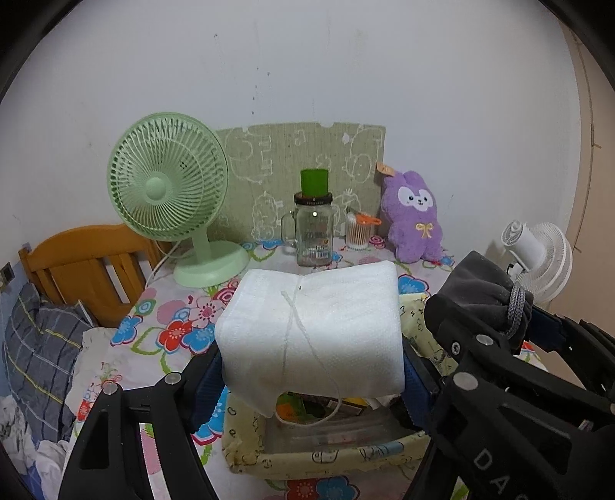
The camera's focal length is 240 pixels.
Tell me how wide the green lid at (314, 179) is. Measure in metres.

about 0.049 m

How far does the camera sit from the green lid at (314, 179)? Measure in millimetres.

about 396 mm

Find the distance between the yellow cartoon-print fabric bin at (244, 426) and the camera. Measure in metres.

about 0.138 m

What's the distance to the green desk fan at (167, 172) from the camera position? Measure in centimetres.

about 26.8 cm

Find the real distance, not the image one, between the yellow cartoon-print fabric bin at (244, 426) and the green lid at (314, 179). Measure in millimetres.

about 377 mm

